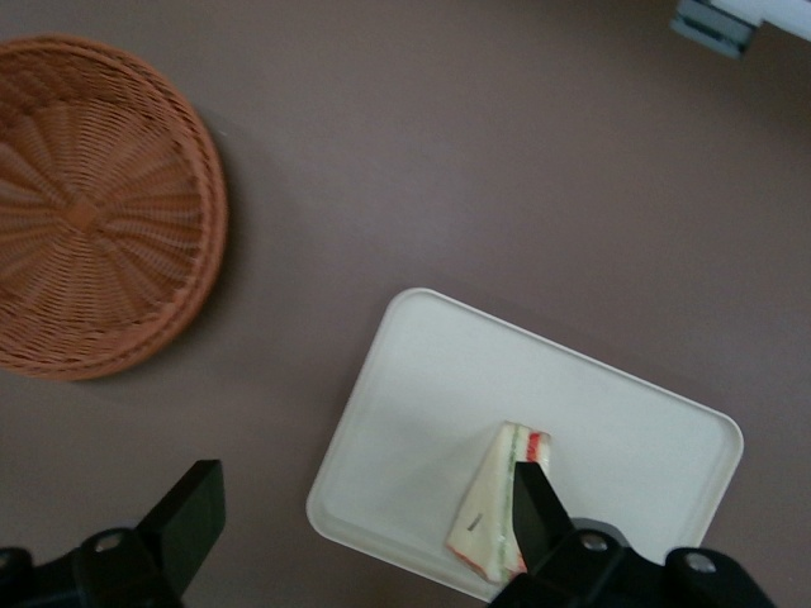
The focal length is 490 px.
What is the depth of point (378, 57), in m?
0.467
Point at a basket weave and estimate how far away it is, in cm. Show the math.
Pixel: (114, 212)
Opposite edges: (113, 48), (113, 371)
Apparent span = 371 - 48 = 323 px
Physical span ≈ 27.1 cm
Depth = focal length · physical span / apparent span = 490 · 27.1 / 323 = 41.1 cm
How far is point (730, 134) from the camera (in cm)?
47.4
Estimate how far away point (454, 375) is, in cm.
48.3
